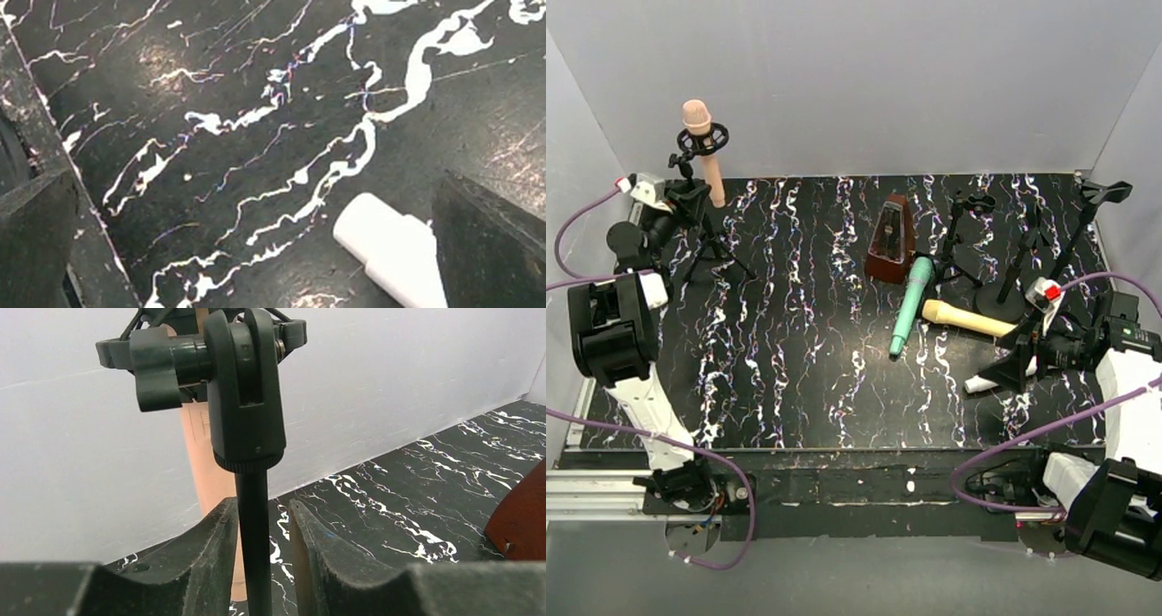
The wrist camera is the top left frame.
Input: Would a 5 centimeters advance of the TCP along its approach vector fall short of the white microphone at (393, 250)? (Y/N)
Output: N
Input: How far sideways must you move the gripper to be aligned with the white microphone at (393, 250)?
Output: 5.6 centimeters right
